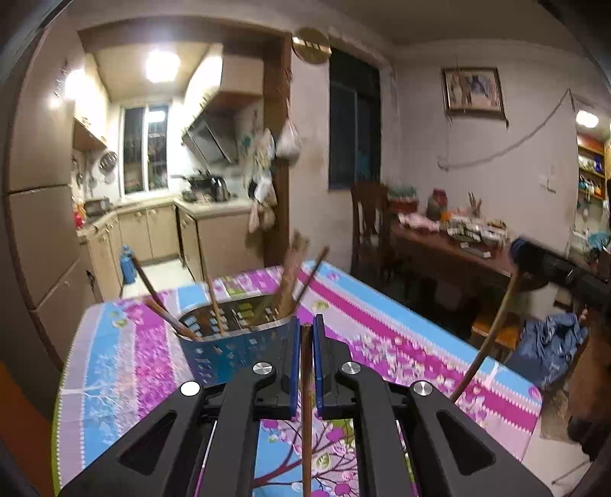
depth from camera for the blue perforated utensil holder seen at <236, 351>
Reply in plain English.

The blue perforated utensil holder seen at <236, 351> sits 23.9 centimeters from the camera.

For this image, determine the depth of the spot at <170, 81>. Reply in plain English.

Looking through the camera, the spot at <170, 81> is about 188.9 centimeters away.

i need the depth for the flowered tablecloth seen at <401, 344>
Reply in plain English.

The flowered tablecloth seen at <401, 344> is at a depth of 41.2 centimeters.

